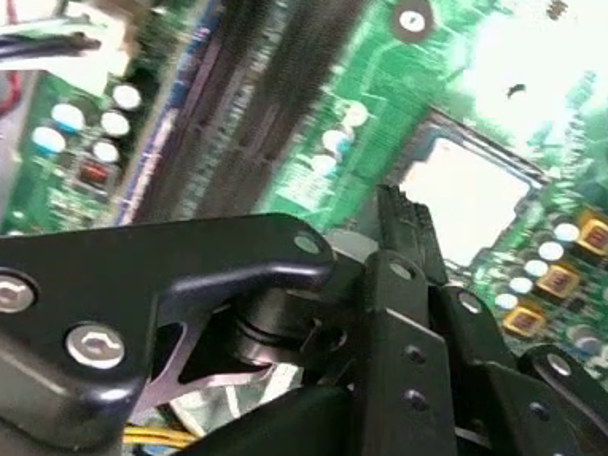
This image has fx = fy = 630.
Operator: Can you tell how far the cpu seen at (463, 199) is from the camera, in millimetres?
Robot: 184
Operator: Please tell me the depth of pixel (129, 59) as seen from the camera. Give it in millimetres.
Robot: 164
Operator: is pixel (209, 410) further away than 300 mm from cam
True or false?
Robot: false
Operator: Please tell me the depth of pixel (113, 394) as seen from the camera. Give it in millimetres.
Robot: 68
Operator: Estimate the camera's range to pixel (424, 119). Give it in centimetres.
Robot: 17.9
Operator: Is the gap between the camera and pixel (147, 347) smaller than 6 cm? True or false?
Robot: false
